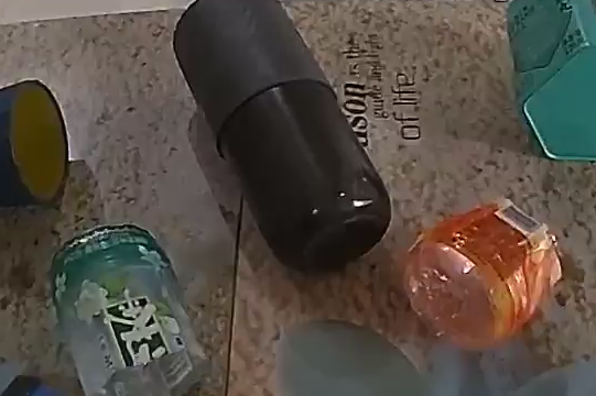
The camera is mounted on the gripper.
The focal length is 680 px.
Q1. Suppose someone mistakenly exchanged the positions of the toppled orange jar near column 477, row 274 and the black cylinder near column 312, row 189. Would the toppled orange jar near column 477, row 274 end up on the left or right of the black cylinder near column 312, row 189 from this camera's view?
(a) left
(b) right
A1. a

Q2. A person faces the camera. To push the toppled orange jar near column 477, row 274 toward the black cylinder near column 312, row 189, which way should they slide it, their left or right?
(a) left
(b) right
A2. b

